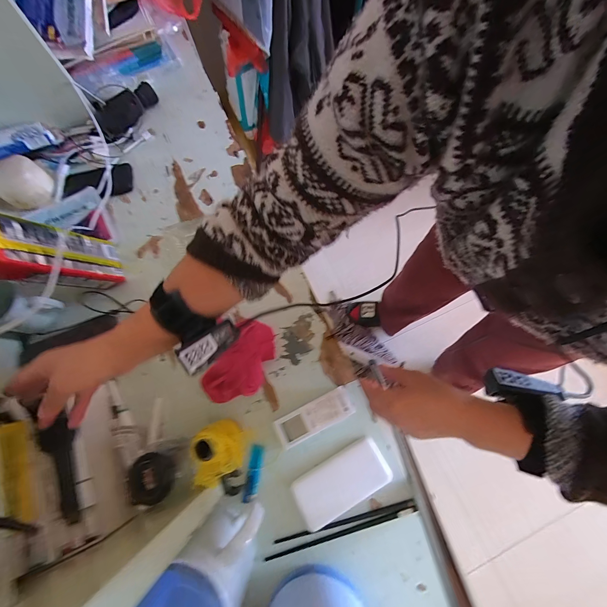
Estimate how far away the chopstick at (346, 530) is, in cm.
39.6
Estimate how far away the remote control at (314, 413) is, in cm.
43.9
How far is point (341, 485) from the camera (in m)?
0.409
